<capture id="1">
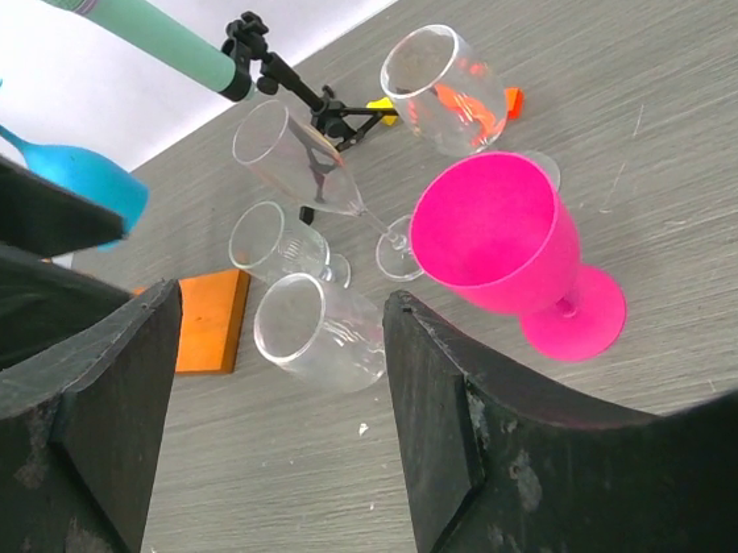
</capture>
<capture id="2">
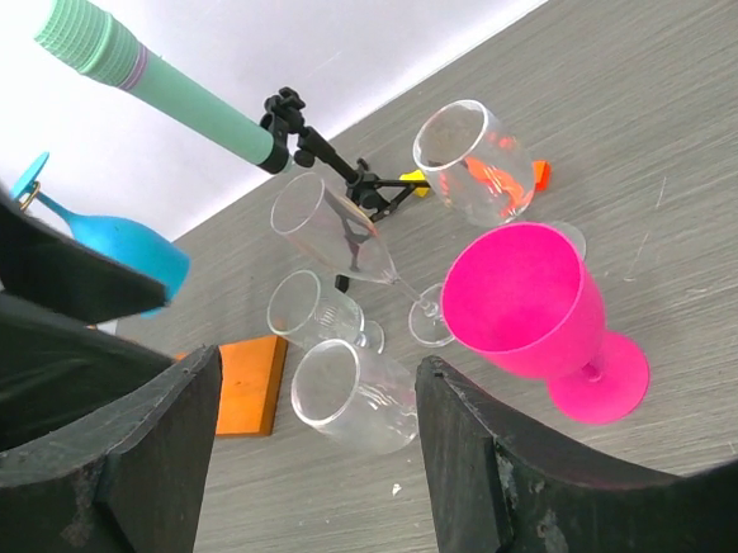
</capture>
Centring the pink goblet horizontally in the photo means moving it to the left.
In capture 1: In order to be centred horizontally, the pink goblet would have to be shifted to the left.
